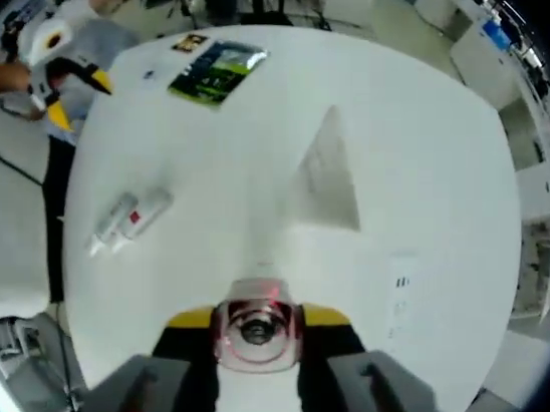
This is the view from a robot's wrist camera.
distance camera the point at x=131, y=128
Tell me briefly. 27.3 cm from the camera.
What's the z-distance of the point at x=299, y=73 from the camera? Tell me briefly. Looks like 29.8 cm.
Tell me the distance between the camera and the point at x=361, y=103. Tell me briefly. The depth is 29.4 cm.
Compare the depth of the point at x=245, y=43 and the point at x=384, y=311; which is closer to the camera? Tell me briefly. That's the point at x=384, y=311.
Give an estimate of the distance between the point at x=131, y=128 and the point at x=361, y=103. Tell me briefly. Straight line: 38.0 cm.
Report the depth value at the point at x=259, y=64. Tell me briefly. Approximately 29.8 cm.
